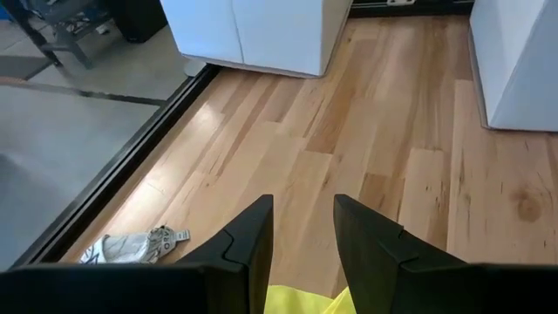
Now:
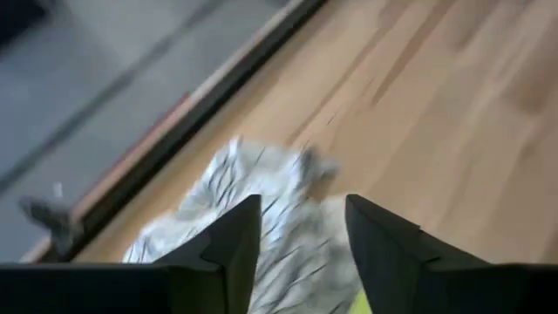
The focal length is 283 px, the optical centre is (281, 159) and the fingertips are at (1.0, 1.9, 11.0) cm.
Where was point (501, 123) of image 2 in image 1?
[307, 167]
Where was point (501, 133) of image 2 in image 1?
[308, 173]
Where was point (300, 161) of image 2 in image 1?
[152, 235]
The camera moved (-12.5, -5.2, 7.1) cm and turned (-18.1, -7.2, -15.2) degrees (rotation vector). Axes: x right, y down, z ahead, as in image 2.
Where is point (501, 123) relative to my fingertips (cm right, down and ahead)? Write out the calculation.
Match in image 1: (307, 167)
Lens distortion: small
With the camera's turn undone = (307, 167) rotated by (18.1, 7.2, 15.2) degrees = (354, 88)
Parallax in x = 354 − 501 = -147 px
Pixels from centre = 354 − 281 = 73 px
Depth = (focal length × move right − pixels from centre × move ahead) ÷ parallax = (283 × (-12.5) − 73 × 7.1) ÷ (-147) = (-3537.5 − 518.3) ÷ (-147) = -4055.8 ÷ (-147) = 27.6 cm
Right of the camera ≈ 21.8 cm
Down from the camera ≈ -3.6 cm
From the fingertips = (right, down, depth) − fingertips = (21.8, -3.6, 27.6) − (1.0, 1.9, 11.0) = (20.8, -5.5, 16.6) cm
Between the fingers? no
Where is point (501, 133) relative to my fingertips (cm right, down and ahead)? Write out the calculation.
Match in image 1: (308, 173)
Lens distortion: small
With the camera's turn undone = (308, 173) rotated by (18.1, 7.2, 15.2) degrees = (353, 94)
Parallax in x = 353 − 501 = -148 px
Pixels from centre = 353 − 281 = 72 px
Depth = (focal length × move right − pixels from centre × move ahead) ÷ parallax = (283 × (-12.5) − 72 × 7.1) ÷ (-148) = (-3537.5 − 511.2) ÷ (-148) = -4048.7 ÷ (-148) = 27.4 cm
Right of the camera ≈ 21.7 cm
Down from the camera ≈ -2.6 cm
From the fingertips = (right, down, depth) − fingertips = (21.7, -2.6, 27.4) − (1.0, 1.9, 11.0) = (20.7, -4.5, 16.4) cm
Between the fingers? no
